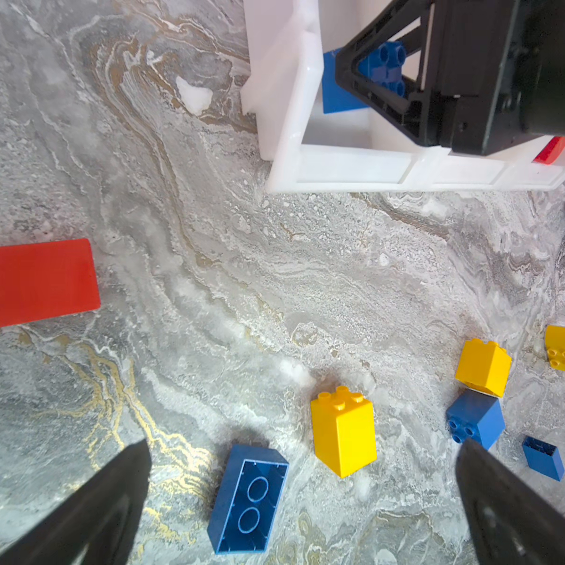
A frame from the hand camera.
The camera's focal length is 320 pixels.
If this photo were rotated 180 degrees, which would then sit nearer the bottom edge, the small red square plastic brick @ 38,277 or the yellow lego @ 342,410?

The small red square plastic brick.

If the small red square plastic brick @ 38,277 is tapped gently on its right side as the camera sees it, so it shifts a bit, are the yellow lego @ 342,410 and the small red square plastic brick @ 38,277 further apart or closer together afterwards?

Further apart.

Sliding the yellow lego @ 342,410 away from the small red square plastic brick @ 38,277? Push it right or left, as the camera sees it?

Right.

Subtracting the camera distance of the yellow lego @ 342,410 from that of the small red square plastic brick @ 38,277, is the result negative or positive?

Negative.

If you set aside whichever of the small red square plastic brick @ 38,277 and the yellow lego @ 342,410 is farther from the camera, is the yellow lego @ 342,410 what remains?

No.

